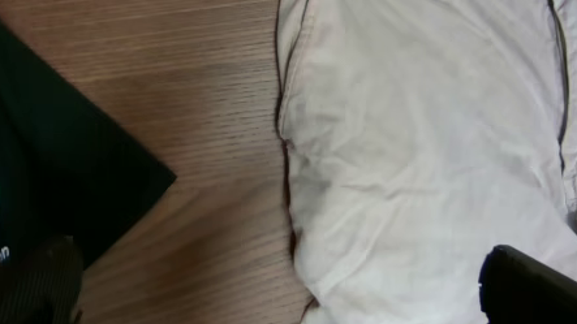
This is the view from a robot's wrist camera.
**is the black garment at (81, 180) down or up from the beige fabric at (489, 109) in the frame**
down

**To get the beige fabric at (489, 109) over to the black garment at (81, 180), would it have to go right or left in the image?**
left

**would the gripper's fingertips end up beyond the beige fabric at (489, 109) after going 200 mm forward?**
no

